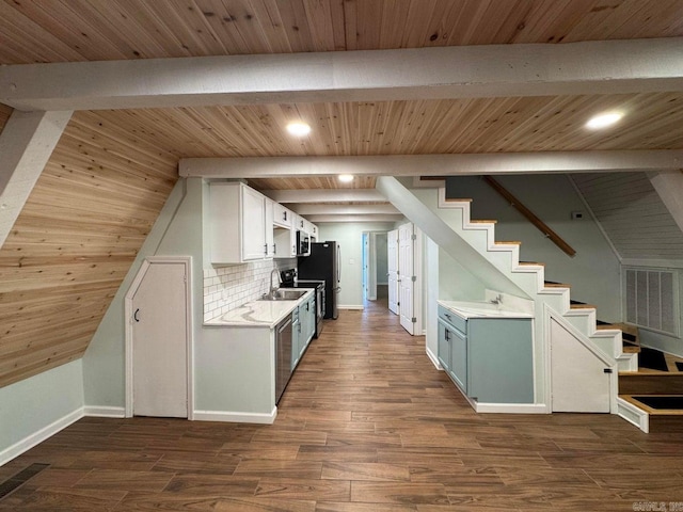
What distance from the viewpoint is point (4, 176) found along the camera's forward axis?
1.30m

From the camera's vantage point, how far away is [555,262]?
375 cm

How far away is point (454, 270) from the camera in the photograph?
12.1ft

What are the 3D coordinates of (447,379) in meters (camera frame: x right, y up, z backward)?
(1.31, -1.53, -3.47)

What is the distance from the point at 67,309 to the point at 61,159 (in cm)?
136

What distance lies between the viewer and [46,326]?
2.20 meters

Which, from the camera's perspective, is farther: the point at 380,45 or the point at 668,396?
the point at 668,396

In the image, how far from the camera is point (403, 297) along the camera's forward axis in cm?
577

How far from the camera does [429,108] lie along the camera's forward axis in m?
1.63

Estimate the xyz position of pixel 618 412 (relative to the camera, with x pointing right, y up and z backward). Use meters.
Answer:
(2.65, -1.50, -2.68)

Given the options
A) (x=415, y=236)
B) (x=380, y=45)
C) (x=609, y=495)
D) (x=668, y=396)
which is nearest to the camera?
(x=380, y=45)

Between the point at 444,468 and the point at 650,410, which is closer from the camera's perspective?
the point at 444,468

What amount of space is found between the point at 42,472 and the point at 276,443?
5.41 ft

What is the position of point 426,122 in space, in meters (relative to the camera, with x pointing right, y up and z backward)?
(0.55, 0.86, -1.81)

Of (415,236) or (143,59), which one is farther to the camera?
(415,236)

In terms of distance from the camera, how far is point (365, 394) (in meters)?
3.10

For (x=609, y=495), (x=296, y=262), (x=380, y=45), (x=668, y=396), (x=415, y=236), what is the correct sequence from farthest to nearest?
(x=296, y=262) → (x=415, y=236) → (x=668, y=396) → (x=609, y=495) → (x=380, y=45)

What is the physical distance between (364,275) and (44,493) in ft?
23.4

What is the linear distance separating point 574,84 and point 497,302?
261 cm

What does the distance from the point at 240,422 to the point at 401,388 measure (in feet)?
5.72

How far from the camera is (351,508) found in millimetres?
1720

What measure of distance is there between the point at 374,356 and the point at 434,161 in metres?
2.94

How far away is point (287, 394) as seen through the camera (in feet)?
10.1
